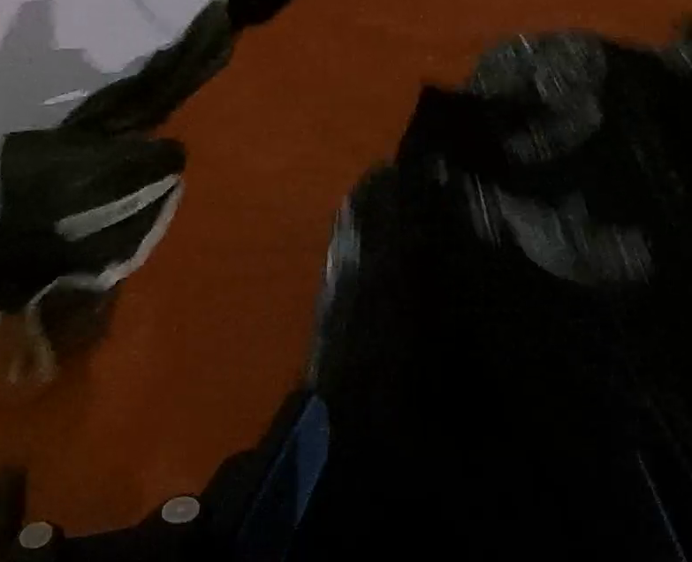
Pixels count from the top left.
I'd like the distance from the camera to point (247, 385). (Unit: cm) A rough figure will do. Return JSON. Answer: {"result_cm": 42}
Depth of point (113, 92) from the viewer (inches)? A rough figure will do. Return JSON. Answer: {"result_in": 30}
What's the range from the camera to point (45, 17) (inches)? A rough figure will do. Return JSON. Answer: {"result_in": 27}
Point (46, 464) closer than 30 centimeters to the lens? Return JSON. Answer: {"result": false}
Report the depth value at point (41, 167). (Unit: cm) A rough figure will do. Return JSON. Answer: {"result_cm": 61}
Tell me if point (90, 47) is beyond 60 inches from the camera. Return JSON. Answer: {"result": false}
